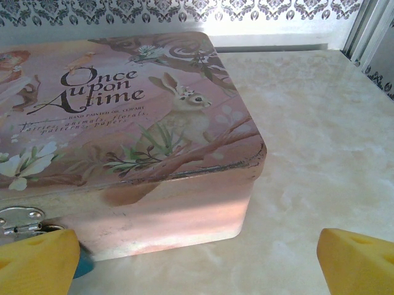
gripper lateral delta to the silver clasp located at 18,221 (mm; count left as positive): +87
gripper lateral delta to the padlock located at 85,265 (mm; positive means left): +73
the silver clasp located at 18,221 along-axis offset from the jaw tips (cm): 2.1
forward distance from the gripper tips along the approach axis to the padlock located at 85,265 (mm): 39
